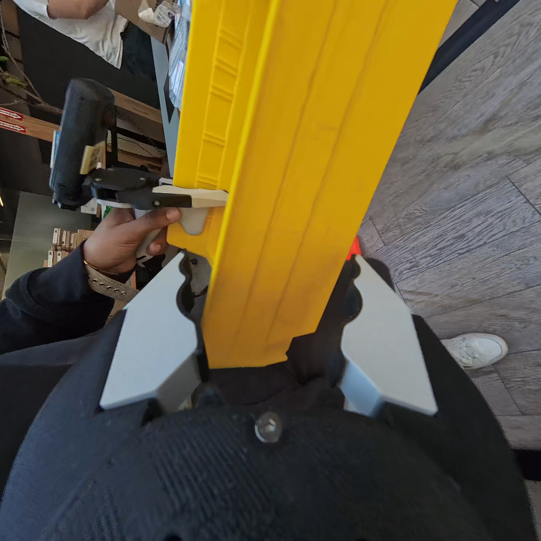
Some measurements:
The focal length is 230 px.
(1) 33 millimetres — is the point at (396, 354) closer than that to the camera?
Solution: Nope
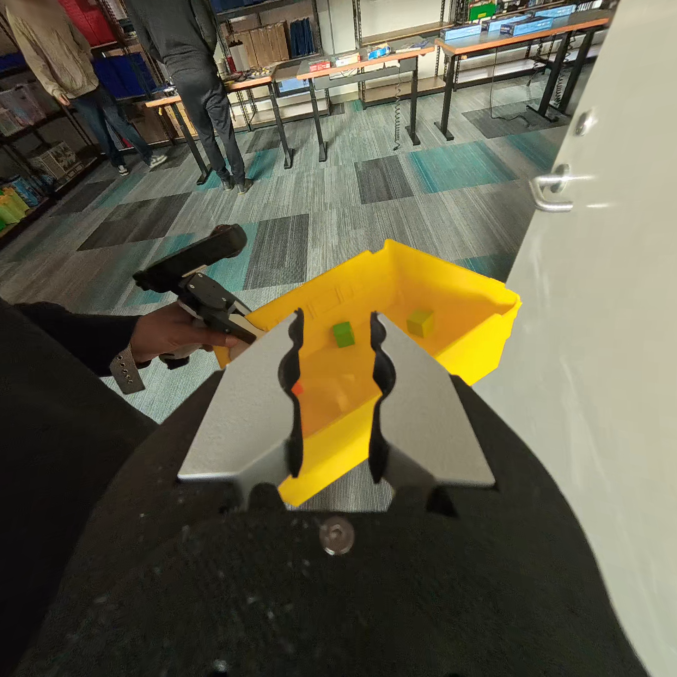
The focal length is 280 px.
(2) 2000 millimetres — is the point at (296, 10) closer than that to the camera?
Solution: Nope
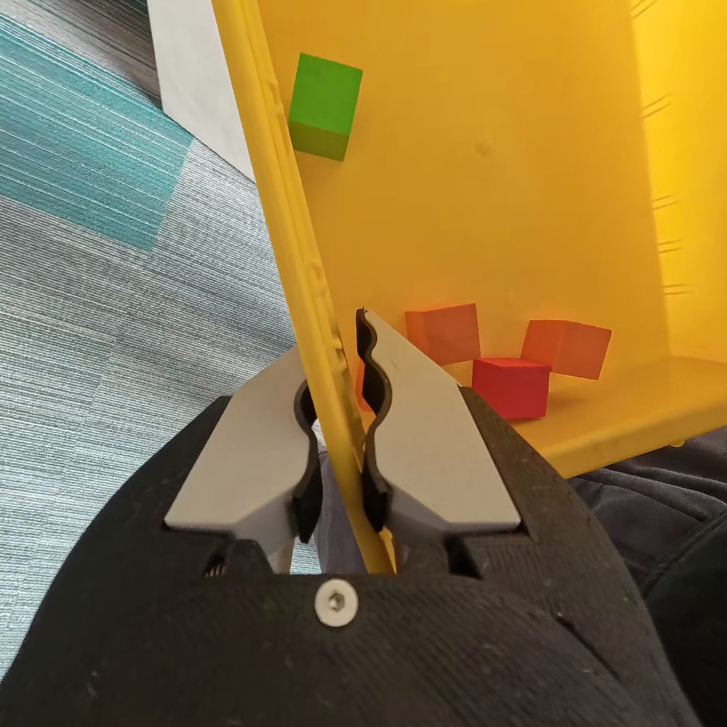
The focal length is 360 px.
(3) 31 millimetres — is the point at (429, 478) closer than that to the camera?
Solution: Nope
